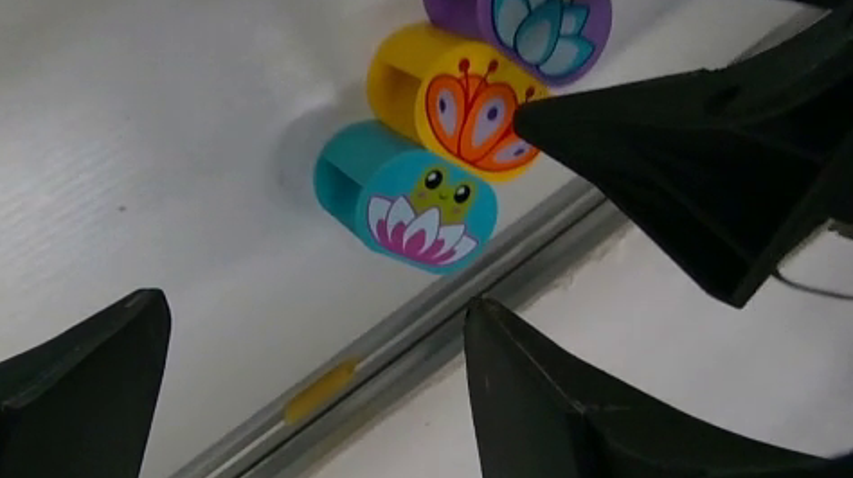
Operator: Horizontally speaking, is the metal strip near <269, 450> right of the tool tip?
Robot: Nope.
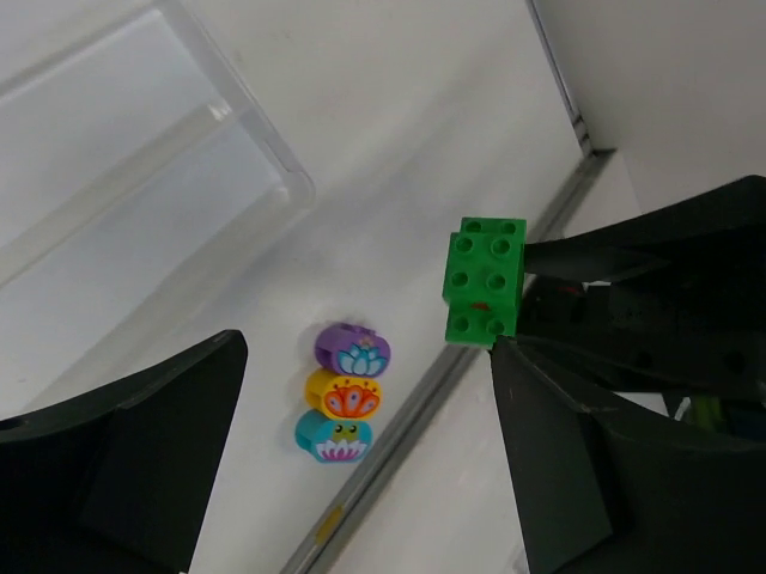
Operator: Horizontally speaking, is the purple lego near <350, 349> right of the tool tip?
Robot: Nope.
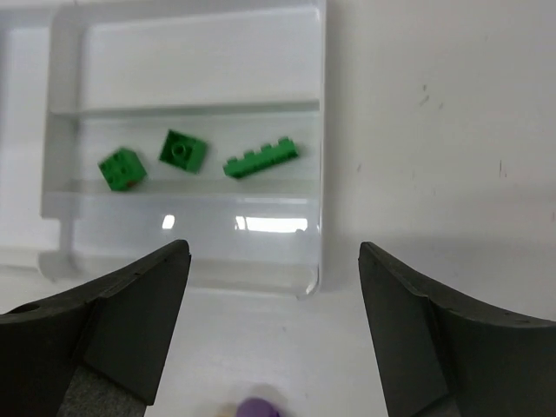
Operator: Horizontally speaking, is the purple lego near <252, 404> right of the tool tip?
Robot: Nope.
